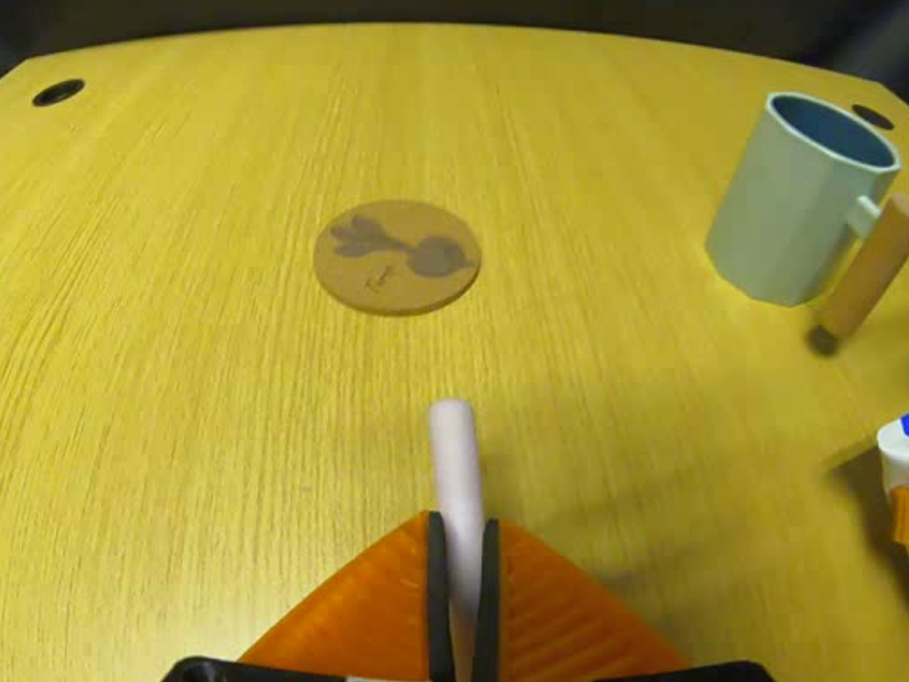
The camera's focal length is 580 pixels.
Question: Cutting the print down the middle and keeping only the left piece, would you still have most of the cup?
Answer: no

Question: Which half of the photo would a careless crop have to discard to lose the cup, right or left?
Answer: right

